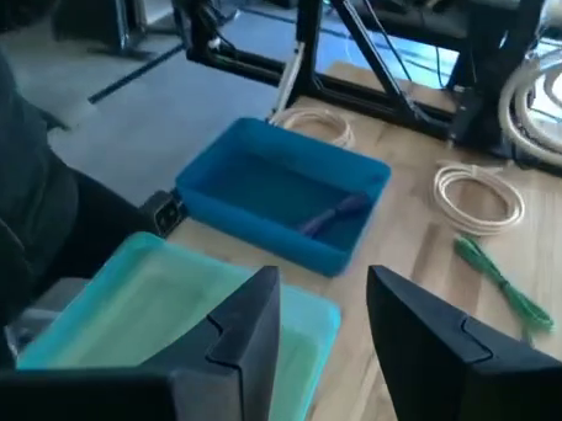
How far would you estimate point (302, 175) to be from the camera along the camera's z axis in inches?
25.66

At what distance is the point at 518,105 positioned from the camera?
2.107 ft

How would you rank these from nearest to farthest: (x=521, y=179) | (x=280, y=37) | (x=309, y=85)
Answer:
(x=521, y=179) < (x=309, y=85) < (x=280, y=37)

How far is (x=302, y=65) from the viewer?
78.8 cm

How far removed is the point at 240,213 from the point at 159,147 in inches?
67.08

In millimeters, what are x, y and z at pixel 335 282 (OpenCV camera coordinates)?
(71, 93, 513)

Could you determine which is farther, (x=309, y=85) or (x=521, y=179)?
(x=309, y=85)

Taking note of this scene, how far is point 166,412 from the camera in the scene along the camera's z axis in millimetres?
36

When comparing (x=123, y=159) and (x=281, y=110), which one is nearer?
(x=281, y=110)

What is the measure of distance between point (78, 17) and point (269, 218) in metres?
3.055

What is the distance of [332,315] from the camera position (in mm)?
411

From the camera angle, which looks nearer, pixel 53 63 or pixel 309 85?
pixel 309 85

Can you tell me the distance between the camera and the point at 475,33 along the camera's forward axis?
0.774m

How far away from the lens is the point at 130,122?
222.1 cm

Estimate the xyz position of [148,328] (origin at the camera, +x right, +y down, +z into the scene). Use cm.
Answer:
(-15.1, 13.4, 45.7)

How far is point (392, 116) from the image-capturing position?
0.774 meters

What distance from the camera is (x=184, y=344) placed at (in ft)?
0.212

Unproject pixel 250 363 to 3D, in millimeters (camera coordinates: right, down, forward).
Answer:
(-5, 25, 64)

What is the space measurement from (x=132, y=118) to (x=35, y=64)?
1.000 meters

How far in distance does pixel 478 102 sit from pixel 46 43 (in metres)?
3.128

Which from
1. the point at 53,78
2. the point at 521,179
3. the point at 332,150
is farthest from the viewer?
the point at 53,78

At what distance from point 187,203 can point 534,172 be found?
0.592 m

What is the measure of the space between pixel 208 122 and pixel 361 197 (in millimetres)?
1780
